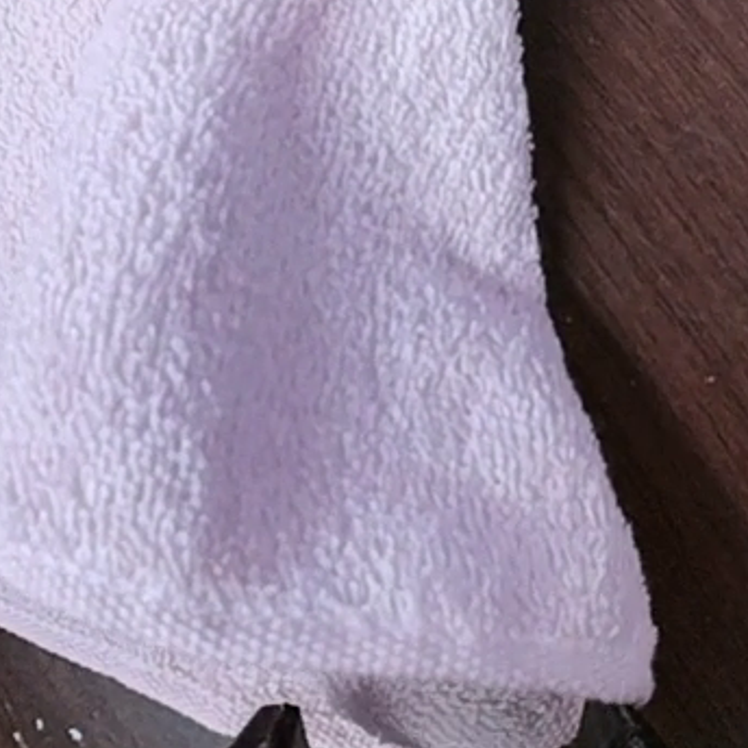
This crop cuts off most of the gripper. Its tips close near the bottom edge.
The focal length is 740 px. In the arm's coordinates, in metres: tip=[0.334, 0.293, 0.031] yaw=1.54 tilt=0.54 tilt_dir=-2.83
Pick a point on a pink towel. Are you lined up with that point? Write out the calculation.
Pink towel: at (140, 329)
Where the gripper would land: (454, 720)
Gap right in the picture ≈ -0.027 m
Gap up in the picture ≈ 0.055 m
Picture right, in the arm's axes = (cos(yaw), sin(yaw)) = (cos(1.54), sin(1.54)) = (0.031, 1.000)
Picture up, in the arm's axes = (-sin(yaw), cos(yaw)) = (-1.000, 0.031)
Move = gap right * picture right + gap up * picture up = -0.027 * (0.031, 1.000) + 0.055 * (-1.000, 0.031) = (-0.056, -0.025) m
New position = tip + move = (0.334, 0.293) + (-0.056, -0.025) = (0.278, 0.268) m
Distance to move = sqrt((-0.056)^2 + (-0.025)^2) = 0.061 m
Lined up (within 0.02 m)? 0.061 >= 0.02, so no
